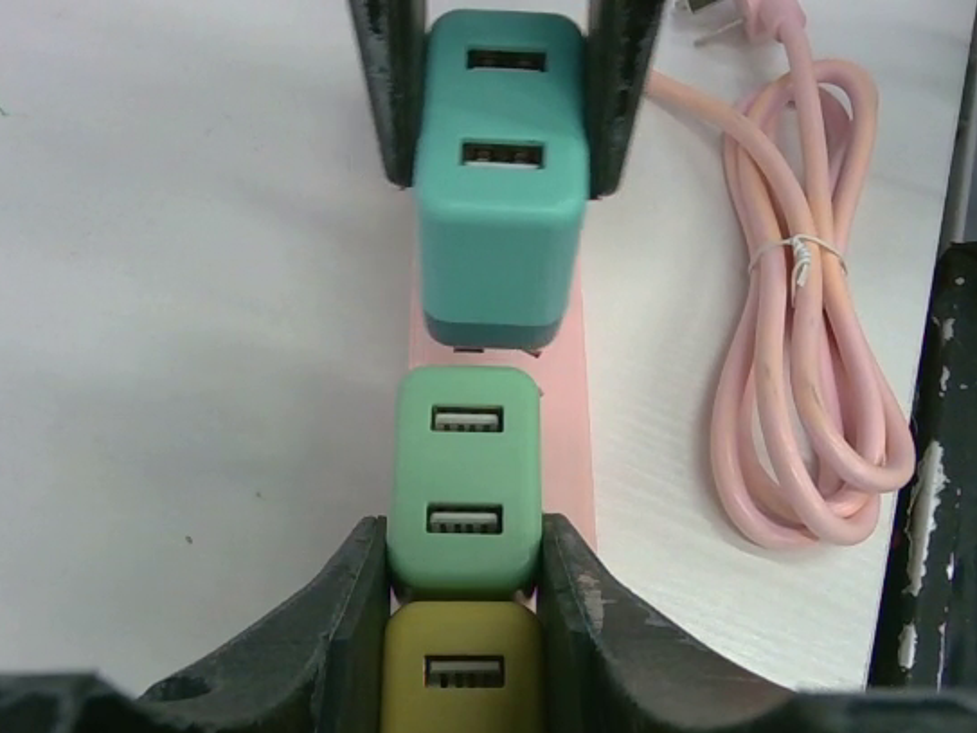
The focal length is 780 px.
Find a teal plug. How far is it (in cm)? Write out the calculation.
Location: (501, 170)
Endpoints: (414, 180), (589, 180)
Size in pixels = 589 − 414 = 175 px
Actual size ≈ 2.5 cm
Distance = focal length × actual size ÷ size in pixels = 780 × 2.5 ÷ 175 = 11.1 cm
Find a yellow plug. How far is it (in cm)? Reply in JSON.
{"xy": [463, 674], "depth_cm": 11.8}
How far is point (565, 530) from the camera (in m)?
0.132
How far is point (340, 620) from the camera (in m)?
0.094
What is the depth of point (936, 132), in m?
0.275
